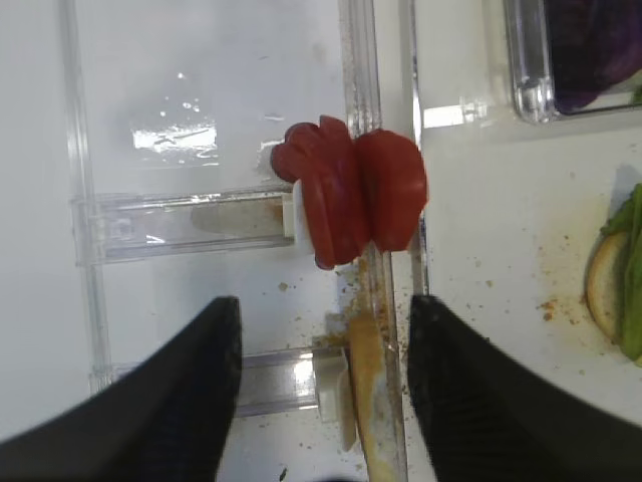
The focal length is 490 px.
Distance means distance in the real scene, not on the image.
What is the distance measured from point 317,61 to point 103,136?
0.134 metres

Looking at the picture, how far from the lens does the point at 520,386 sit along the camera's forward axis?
0.252 feet

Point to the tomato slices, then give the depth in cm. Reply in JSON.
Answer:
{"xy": [354, 192], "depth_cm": 24.6}

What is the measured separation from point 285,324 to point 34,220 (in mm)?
161

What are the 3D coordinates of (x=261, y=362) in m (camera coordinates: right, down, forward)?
(-0.038, 0.089, 0.304)

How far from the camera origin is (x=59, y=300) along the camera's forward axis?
29.5 cm

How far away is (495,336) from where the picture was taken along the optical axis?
0.310 metres

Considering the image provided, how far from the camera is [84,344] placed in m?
0.297

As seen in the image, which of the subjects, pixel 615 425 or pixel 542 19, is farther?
pixel 542 19

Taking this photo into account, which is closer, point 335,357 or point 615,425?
point 615,425

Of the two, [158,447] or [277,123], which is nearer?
[158,447]

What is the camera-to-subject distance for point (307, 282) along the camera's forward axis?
0.996 feet

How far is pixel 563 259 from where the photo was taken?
31.0 cm

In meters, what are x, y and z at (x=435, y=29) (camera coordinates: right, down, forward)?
(0.069, -0.114, 0.300)

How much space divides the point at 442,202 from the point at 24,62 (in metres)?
0.261

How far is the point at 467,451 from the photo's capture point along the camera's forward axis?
8.1cm

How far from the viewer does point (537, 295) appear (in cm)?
31.0

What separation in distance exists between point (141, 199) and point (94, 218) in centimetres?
3.0
